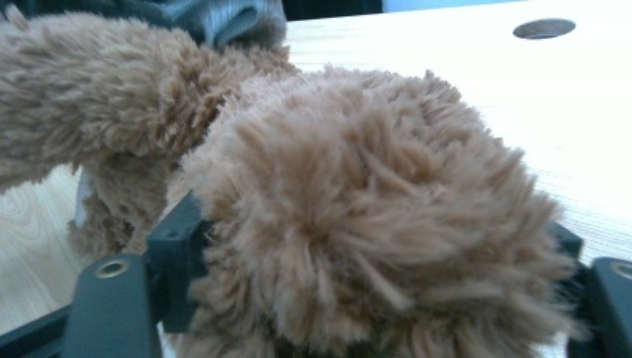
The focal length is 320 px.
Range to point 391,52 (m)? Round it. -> around 0.37 m
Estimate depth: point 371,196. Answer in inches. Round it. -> around 3 in
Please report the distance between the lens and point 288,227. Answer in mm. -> around 66 mm
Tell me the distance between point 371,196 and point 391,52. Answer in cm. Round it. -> around 35 cm
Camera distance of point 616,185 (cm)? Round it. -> around 17 cm
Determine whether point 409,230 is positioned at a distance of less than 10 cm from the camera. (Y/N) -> Y
